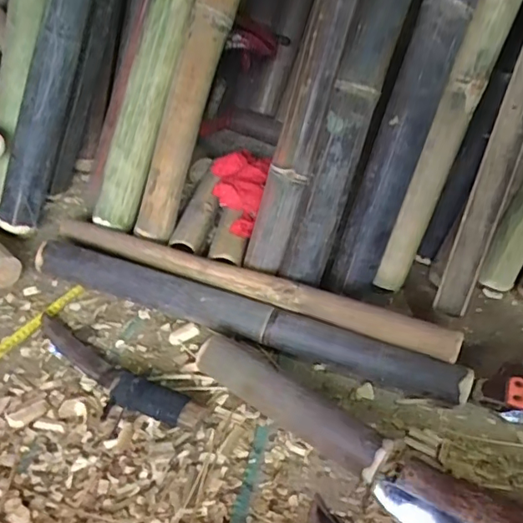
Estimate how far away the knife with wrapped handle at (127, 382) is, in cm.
73.1
